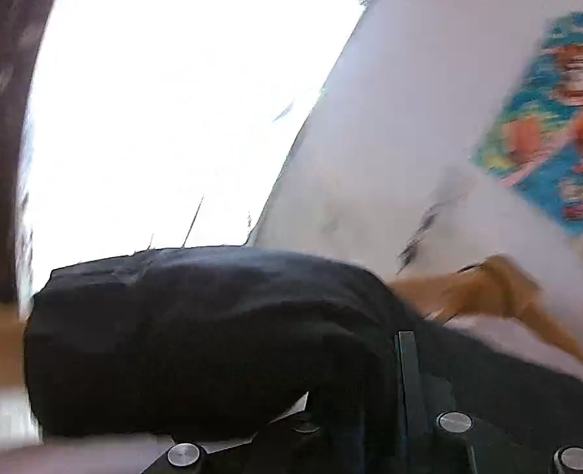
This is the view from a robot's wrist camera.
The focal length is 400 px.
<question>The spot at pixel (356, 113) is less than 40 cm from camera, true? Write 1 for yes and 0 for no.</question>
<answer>0</answer>
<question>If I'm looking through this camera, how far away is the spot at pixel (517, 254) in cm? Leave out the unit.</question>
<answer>63.6</answer>
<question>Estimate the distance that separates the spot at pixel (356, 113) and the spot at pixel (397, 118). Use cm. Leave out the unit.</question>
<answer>14.9</answer>
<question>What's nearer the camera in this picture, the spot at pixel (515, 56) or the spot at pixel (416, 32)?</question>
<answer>spot at pixel (515, 56)</answer>
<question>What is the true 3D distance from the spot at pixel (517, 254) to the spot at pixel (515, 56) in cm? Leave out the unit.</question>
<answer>38.7</answer>
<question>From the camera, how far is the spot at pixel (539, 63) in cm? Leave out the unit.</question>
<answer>57.5</answer>
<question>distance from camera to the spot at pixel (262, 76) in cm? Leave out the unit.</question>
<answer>123.3</answer>
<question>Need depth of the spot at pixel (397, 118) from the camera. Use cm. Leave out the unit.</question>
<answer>88.3</answer>
